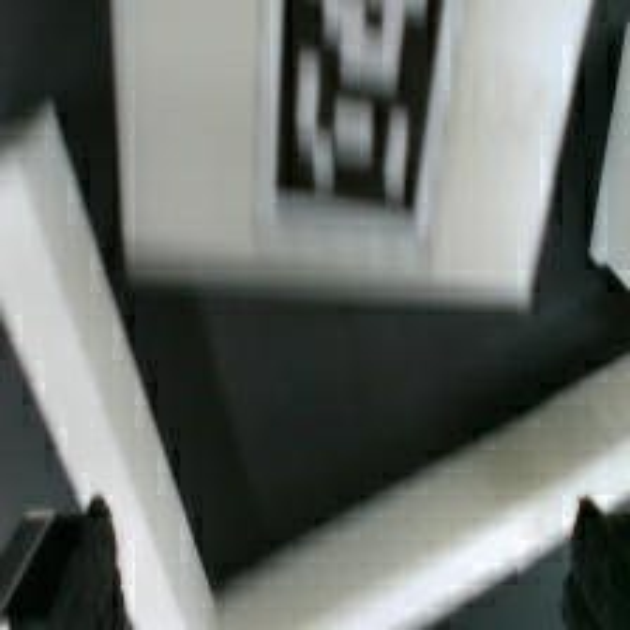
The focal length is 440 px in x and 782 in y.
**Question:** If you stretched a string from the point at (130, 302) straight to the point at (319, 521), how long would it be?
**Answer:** 11cm

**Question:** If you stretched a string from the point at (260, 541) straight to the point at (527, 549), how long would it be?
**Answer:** 14cm

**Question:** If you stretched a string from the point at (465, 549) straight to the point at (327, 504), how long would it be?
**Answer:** 7cm

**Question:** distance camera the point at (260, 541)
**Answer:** 24cm

